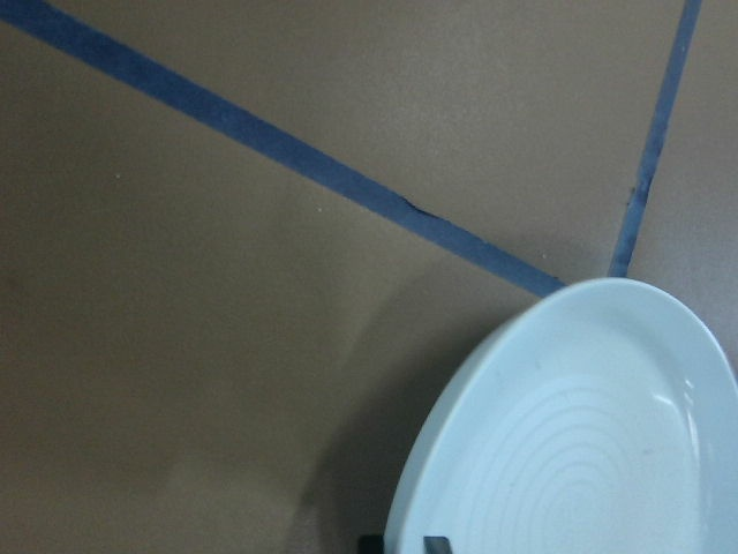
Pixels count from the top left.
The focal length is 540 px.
Query: Estimate depth: the surface at (512, 322). [cm] Digits only.
Result: 18.4
Query: Find the distance between the surface at (656, 256) and the camera. [cm] Digits only.
Result: 23.4
Query: Tell me how far into the scene the surface at (655, 186) sits, measured from the camera. [cm] Digits only.
Result: 23.3
Query: Could you check which is nearer to the camera, the surface at (58, 374) or the surface at (475, 107)?
Result: surface at (58, 374)
Query: Which of the surface at (559, 74) and the surface at (37, 272) is at the greater distance from the camera?
Result: surface at (559, 74)
